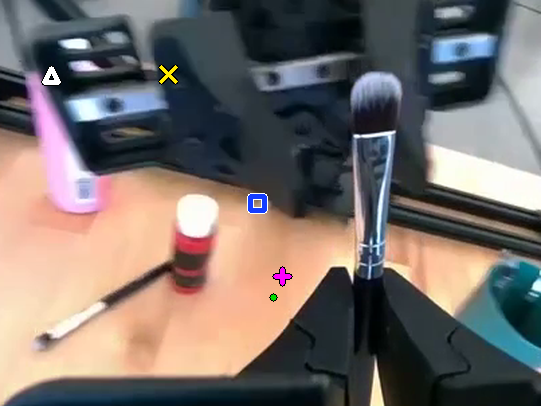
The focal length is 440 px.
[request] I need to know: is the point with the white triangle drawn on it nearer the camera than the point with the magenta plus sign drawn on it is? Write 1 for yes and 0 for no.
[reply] 1
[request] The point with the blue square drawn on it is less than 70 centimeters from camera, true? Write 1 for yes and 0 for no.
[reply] 1
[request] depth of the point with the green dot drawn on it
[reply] Looks like 41.5 centimeters.
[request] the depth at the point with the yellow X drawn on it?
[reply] Somewhere near 15.5 centimeters.
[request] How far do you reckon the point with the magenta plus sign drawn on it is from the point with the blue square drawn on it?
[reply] Roughly 9.6 centimeters in a straight line.
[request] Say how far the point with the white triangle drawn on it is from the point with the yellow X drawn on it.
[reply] That's roughly 4.2 centimeters.
